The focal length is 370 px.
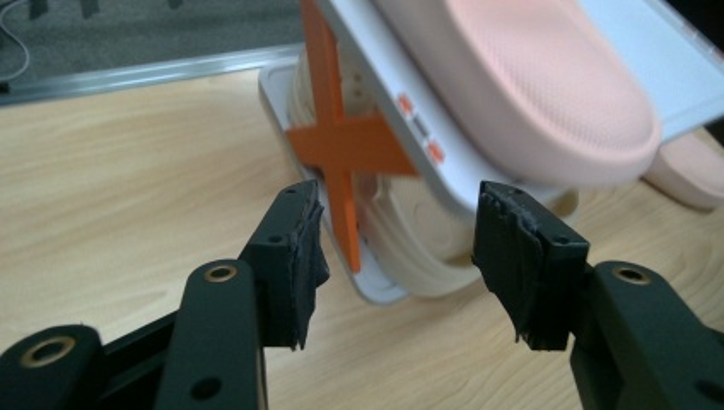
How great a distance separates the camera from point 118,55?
3.727ft

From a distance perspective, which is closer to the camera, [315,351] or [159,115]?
[315,351]

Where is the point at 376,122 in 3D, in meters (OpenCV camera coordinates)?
(0.007, -0.044, 0.195)

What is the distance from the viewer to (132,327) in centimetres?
25.1

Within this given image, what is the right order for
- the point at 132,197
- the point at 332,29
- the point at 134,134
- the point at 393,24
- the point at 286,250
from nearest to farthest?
the point at 286,250 → the point at 393,24 → the point at 332,29 → the point at 132,197 → the point at 134,134

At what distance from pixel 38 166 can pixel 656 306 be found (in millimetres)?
380

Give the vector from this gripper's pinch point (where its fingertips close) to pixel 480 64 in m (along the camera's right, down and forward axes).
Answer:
(0.039, -0.060, 0.041)

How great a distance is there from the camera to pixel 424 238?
0.932 ft

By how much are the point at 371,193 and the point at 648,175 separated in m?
0.35

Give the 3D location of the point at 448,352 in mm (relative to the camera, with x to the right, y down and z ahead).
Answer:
(68, 116, 290)

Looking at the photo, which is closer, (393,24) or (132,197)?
(393,24)

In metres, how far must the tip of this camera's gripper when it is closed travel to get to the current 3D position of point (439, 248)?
0.18

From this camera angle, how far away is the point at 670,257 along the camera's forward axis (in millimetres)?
386

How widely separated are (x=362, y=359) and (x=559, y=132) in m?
0.21

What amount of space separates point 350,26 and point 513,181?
10.5 centimetres

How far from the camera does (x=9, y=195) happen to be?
27.3 cm

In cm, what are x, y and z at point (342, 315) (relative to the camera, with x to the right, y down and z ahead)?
(-1.5, 8.5, 28.5)

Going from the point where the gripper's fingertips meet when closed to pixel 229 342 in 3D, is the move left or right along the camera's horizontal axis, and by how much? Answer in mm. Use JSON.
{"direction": "left", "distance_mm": 30}

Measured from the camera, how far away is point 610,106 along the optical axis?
0.17 metres

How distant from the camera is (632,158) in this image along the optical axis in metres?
0.16

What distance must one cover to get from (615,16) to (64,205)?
0.42 metres

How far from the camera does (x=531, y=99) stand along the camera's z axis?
0.15 metres

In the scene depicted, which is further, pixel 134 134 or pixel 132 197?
pixel 134 134

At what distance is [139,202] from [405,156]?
22.5cm

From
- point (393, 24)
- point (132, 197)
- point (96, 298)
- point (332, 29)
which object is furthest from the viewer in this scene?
point (132, 197)

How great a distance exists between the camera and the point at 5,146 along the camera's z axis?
289mm

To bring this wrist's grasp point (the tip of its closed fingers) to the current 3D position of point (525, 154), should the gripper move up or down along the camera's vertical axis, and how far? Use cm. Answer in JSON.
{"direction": "up", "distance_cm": 2.3}
